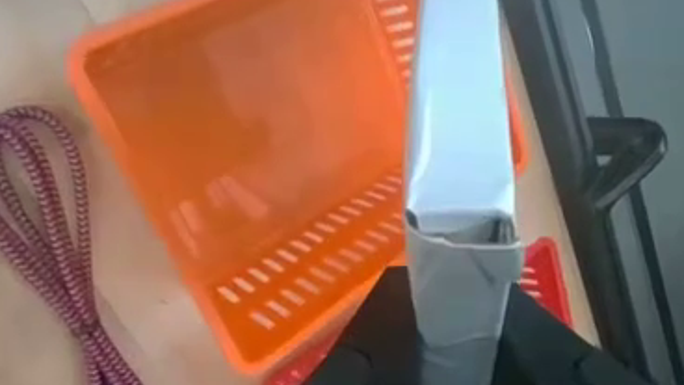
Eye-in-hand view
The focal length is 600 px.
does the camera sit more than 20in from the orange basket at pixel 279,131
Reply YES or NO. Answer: NO
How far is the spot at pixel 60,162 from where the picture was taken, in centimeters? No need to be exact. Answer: 21cm or so.
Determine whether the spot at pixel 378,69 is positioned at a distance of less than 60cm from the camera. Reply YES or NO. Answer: YES
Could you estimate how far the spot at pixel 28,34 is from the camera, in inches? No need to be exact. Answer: Roughly 8in.
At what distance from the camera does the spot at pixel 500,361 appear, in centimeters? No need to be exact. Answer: I'd say 7cm.
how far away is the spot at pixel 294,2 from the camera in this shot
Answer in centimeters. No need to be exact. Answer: It's roughly 25cm from the lens.
